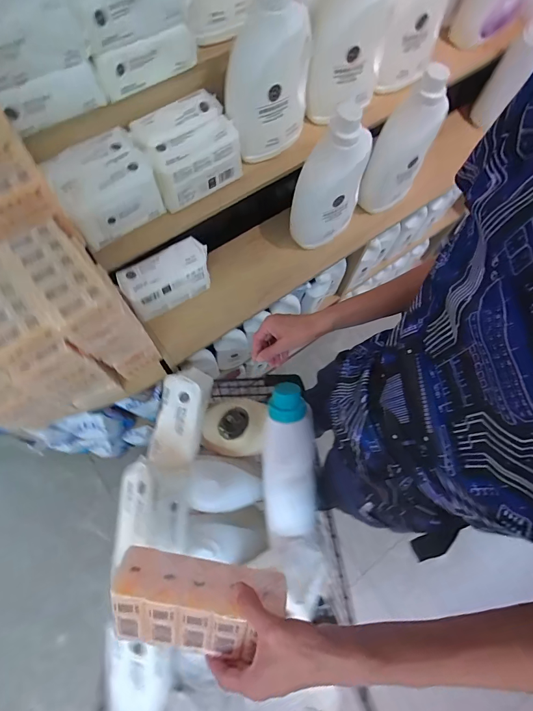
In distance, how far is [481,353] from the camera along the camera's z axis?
268mm

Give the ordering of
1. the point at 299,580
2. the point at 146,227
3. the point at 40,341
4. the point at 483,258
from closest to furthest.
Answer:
the point at 483,258 → the point at 40,341 → the point at 299,580 → the point at 146,227

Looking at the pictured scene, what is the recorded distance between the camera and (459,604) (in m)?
1.31

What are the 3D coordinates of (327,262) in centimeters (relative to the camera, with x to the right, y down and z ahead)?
(15.5, -23.6, 92.6)

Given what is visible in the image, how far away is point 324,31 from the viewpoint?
0.72 meters

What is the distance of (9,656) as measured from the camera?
3.900ft

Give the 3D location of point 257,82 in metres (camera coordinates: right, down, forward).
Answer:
(-0.018, -0.509, 0.678)

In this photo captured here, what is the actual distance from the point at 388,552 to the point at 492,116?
59.56 inches

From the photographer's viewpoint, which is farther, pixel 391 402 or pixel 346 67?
pixel 346 67

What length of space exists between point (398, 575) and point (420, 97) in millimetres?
1494

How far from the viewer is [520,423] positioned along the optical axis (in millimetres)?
241

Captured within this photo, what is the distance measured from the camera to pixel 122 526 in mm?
622

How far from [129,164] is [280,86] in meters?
0.33

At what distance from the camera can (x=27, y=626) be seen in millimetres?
1209

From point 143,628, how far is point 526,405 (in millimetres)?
401

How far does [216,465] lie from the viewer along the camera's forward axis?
0.72 metres

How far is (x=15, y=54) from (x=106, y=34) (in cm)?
14.5

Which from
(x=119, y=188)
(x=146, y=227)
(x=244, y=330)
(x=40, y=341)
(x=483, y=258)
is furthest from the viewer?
(x=244, y=330)

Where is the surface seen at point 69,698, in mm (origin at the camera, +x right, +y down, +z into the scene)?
(-609, 1061, 1123)

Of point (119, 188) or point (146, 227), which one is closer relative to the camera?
point (119, 188)

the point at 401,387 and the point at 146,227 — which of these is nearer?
the point at 401,387

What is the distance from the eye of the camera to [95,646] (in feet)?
3.84

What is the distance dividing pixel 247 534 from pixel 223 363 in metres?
0.48
